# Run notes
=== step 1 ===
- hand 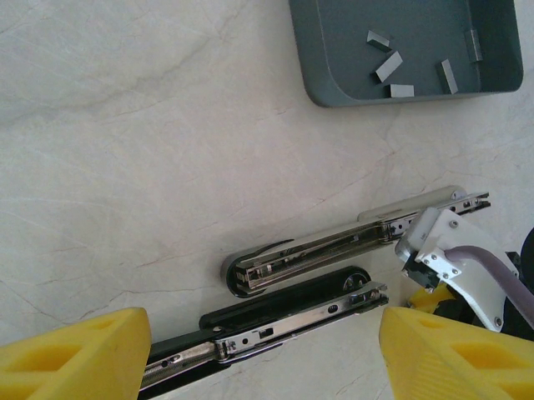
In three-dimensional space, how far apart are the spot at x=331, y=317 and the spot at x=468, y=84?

0.317 m

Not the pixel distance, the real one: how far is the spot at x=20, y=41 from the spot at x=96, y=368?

0.203 m

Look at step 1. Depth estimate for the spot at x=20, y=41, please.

0.186 m

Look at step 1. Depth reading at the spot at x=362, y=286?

0.259 m

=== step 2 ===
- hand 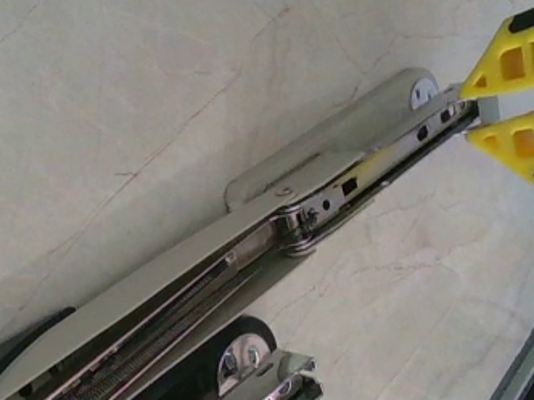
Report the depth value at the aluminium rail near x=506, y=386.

0.436 m

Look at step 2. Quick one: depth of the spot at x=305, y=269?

0.261 m

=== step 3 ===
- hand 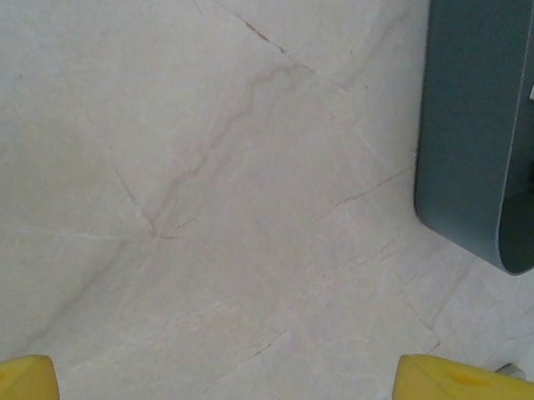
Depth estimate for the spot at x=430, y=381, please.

0.081 m

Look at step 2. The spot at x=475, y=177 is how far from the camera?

0.384 m

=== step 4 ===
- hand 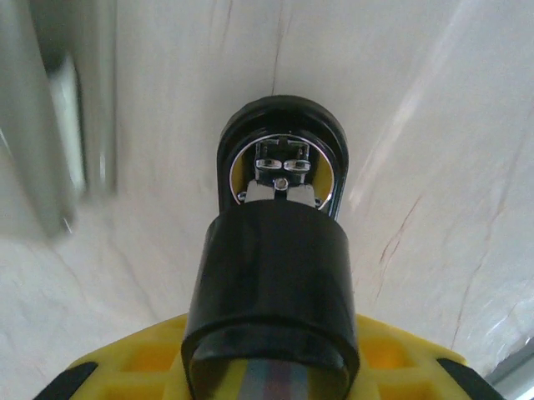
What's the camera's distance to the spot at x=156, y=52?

0.095 m

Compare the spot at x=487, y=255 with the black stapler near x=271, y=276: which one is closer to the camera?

the black stapler near x=271, y=276

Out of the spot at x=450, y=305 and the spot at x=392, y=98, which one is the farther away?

the spot at x=450, y=305

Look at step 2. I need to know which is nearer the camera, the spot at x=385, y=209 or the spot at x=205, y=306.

the spot at x=205, y=306

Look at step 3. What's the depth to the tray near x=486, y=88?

0.175 m

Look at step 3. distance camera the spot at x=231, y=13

0.138 m

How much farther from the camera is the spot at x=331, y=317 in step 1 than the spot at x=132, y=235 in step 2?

0.047 m

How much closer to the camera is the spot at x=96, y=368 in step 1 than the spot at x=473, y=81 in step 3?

0.114 m

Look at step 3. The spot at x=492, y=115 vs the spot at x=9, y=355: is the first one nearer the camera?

nope

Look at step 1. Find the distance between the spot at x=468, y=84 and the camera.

0.373 m

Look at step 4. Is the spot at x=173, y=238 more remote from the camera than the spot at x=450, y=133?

yep

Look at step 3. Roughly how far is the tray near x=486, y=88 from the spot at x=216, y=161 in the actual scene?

0.100 m

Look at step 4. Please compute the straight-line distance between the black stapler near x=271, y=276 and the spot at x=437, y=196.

0.091 m

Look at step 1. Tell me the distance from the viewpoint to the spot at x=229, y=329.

0.213 m

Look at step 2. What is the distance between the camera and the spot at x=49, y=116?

0.173 m

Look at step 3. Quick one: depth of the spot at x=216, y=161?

0.149 m

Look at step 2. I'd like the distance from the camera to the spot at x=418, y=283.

0.337 m

